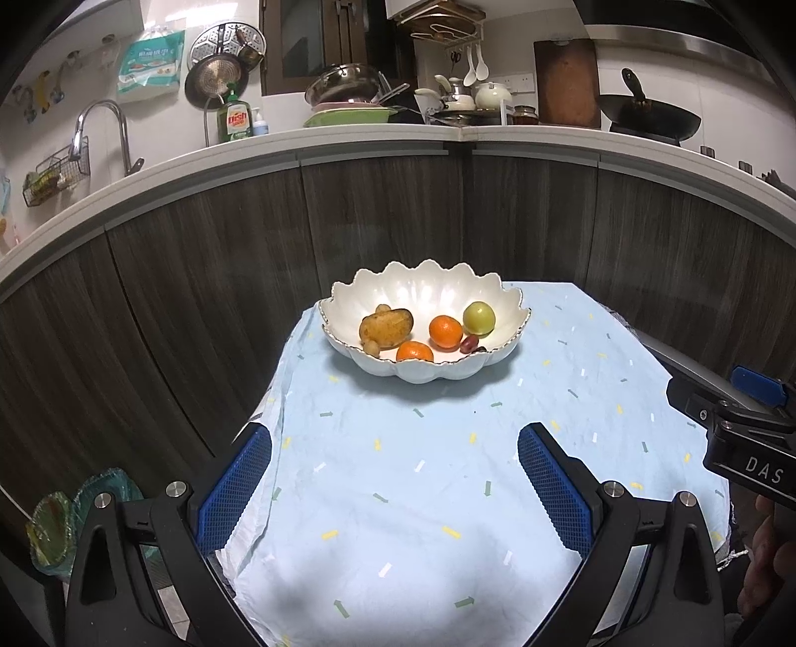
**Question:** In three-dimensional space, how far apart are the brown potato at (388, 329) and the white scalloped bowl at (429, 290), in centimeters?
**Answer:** 15.1 cm

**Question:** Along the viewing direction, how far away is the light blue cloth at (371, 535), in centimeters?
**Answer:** 21.0 cm

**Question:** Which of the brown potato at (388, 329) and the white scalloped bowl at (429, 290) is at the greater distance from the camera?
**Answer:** the white scalloped bowl

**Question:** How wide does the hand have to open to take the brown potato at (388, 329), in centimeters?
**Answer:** 4.9 cm

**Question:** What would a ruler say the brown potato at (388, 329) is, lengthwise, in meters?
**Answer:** 0.073 m

